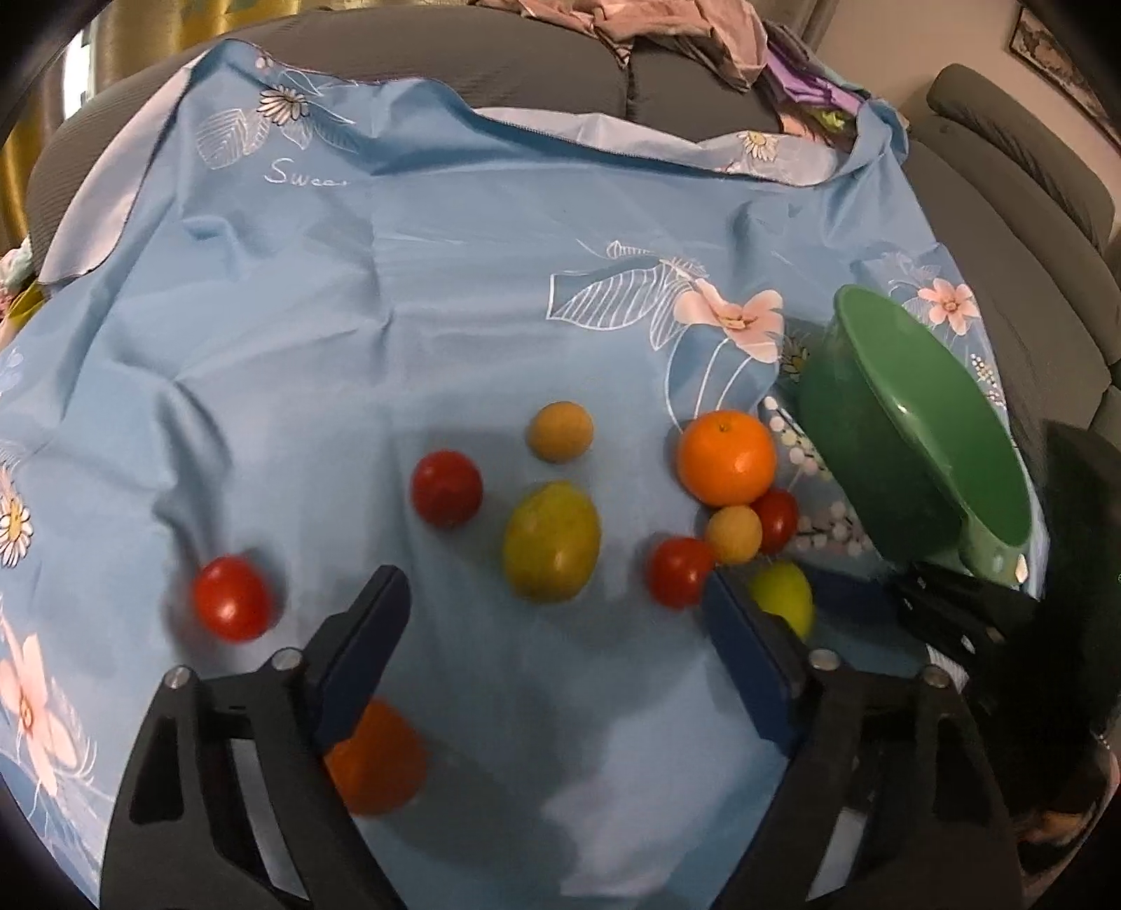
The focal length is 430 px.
Could you tell me the width of the yellow-green fruit at (551, 541)?
3.3 cm
Pick the nearer of the red tomato at (231, 607) and the blue cloth at (420, 295).
the red tomato
Need the farther of the partly hidden orange at (378, 764) and the yellow-green fruit at (551, 541) from the camera.
the yellow-green fruit
What distance separates the blue cloth at (420, 295) from the red tomato at (231, 607)?
16.3 cm
